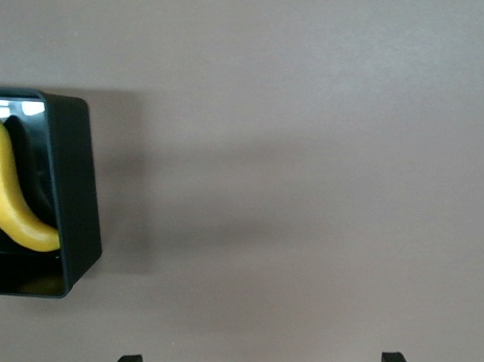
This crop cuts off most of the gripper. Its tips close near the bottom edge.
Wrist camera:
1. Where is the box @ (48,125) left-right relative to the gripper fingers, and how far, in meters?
Roughly 0.243 m to the left.
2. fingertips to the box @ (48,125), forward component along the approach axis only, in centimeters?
27.9 cm in the pointing direction.
